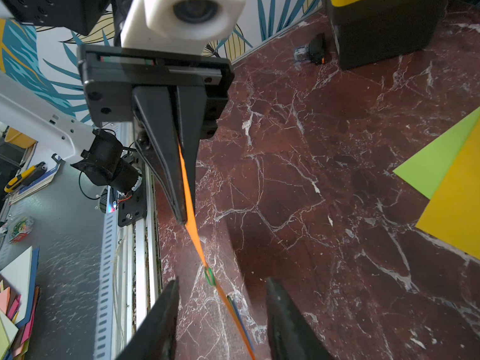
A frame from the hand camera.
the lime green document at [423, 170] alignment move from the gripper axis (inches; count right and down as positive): [11.2, 1.8]
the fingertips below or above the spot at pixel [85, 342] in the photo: above
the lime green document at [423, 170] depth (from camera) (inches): 11.7
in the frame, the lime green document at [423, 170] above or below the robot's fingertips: above
